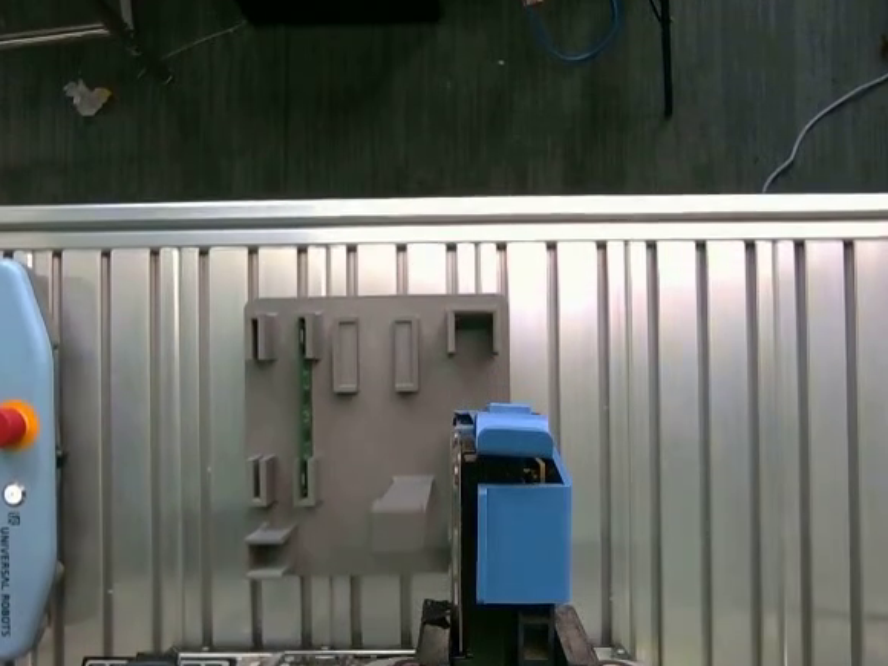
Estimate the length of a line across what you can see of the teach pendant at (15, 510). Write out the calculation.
Real size ≈ 29.0 cm
Edge pixels: (15, 262), (15, 659)
Size in the image = 659 − 262 = 397 px
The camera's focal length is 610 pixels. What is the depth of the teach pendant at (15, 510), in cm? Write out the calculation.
Distance = focal length × real size / size in the image = 610 × 29.0 / 397 = 44.6 cm
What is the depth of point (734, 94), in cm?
131.9
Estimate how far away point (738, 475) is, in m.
0.480
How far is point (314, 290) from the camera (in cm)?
47.9
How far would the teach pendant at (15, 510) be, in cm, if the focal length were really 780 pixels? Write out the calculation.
Distance = focal length × real size / size in the image = 780 × 29.0 / 397 = 57.0 cm
